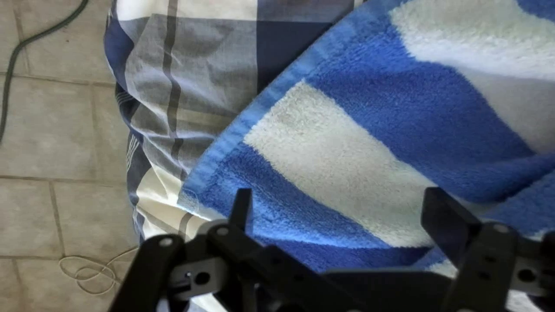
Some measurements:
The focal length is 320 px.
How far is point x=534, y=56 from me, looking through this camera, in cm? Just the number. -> 16.3
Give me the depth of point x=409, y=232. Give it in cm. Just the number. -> 21.5
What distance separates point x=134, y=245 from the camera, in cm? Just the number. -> 113.0
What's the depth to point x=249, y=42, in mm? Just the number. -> 212
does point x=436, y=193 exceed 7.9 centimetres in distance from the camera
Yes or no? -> yes
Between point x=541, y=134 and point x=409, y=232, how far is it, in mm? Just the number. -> 111
